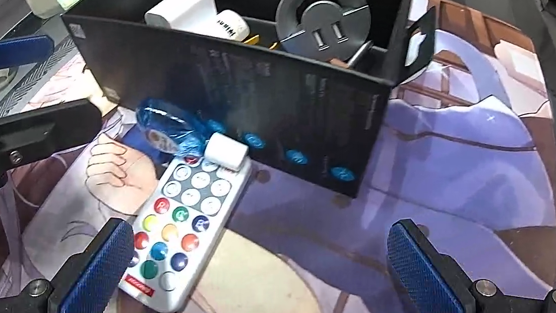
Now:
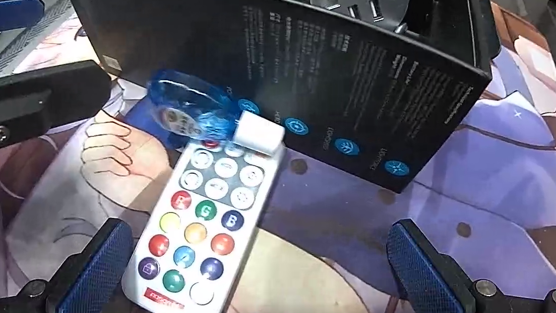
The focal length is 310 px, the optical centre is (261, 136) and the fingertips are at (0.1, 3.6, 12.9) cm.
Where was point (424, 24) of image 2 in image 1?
[391, 40]
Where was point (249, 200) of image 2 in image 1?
[216, 207]
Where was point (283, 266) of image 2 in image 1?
[245, 261]
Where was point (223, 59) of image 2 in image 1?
[198, 88]
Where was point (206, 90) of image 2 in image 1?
[181, 116]
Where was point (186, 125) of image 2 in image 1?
[166, 144]
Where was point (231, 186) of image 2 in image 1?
[203, 195]
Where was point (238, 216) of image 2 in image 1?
[205, 220]
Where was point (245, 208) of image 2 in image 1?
[212, 214]
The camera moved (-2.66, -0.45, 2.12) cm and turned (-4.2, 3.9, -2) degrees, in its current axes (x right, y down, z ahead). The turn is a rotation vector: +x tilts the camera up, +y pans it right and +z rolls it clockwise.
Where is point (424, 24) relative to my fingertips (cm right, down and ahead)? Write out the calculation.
Match in image 1: (391, 40)
Lens distortion: too large to triangulate
Estimated depth ≈ 16.6 cm
Right of the camera ≈ 10.2 cm
Down from the camera ≈ -7.0 cm
From the fingertips = (right, down, depth) - fingertips = (10.2, -7.0, 16.6) - (0.1, 3.6, 12.9) = (10.1, -10.6, 3.7) cm
Would the fingertips close on that exact spot? no
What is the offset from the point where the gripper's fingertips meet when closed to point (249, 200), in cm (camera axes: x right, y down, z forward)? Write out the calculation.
Match in image 1: (216, 207)
Lens distortion: small
Without the rotation = (216, 207) rotated by (4.2, -3.9, 2) degrees = (193, 182)
Shift in x = 193 - 249 = -56 px
Pixels from centre = 193 - 261 = -68 px
Depth = (focal length * move right - pixels from centre * move ahead) / shift = (310 * (-2.66) - (-68) * 2.12) / (-56) = (-824.6 - (-144.16)) / (-56) = -680.44 / (-56) = 12.2 cm
Right of the camera = (x - centre x) * depth / focal length = (249 - 261) * 12.2 / 310 = -0.5 cm
Down from the camera = (y - centre y) * depth / focal length = (200 - 136) * 12.2 / 310 = 2.5 cm
From the fingertips = (right, down, depth) - fingertips = (-0.5, 2.5, 12.2) - (0.1, 3.6, 12.9) = (-0.6, -1.1, -0.7) cm
Would the fingertips close on that exact spot? maybe
